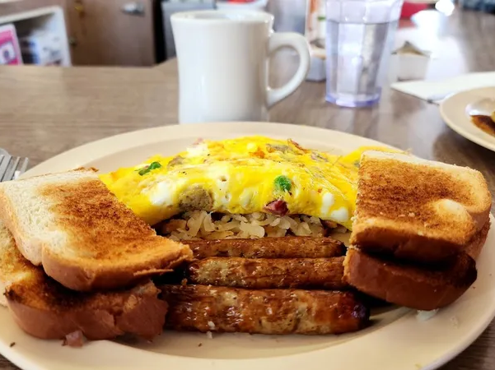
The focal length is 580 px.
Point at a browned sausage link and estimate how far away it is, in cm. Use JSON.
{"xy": [262, 311], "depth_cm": 26.4}
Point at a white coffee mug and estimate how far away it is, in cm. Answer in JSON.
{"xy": [231, 65], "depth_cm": 41.9}
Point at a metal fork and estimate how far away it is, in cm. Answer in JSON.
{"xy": [445, 94], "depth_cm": 56.4}
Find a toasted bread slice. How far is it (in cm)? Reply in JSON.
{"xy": [82, 232], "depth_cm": 28.0}
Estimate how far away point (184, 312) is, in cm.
26.5
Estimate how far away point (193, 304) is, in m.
0.267
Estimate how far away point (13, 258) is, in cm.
27.6
